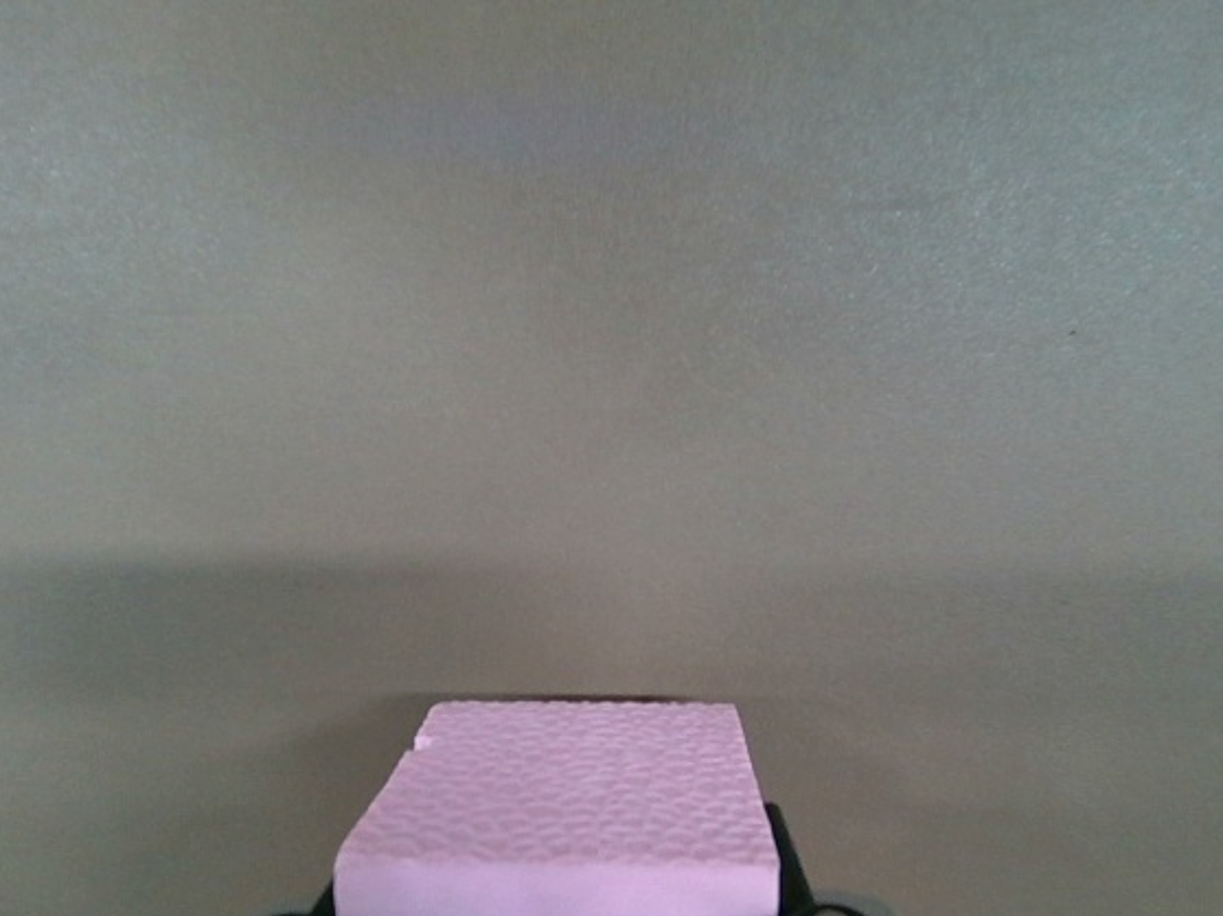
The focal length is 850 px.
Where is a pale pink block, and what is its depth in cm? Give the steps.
Position in the image: (555, 882)
Edge pixels: (336, 876), (776, 876)
Size in the image = 776 - 336 = 440 px
Real size ≈ 5.8 cm
Distance from the camera = focal length · real size / size in the image = 850 · 5.8 / 440 = 11.2 cm
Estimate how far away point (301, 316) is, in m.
0.181
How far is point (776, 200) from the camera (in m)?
0.175
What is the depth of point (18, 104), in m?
0.175
